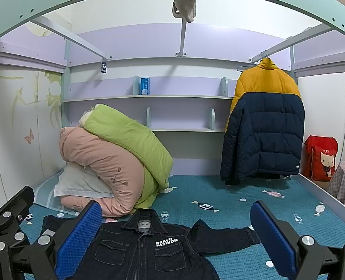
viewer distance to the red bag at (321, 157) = 1.2 meters
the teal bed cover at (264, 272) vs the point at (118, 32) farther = the point at (118, 32)
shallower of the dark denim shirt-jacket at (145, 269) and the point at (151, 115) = the dark denim shirt-jacket at (145, 269)
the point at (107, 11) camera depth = 1.2 meters
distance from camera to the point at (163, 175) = 1.0 meters
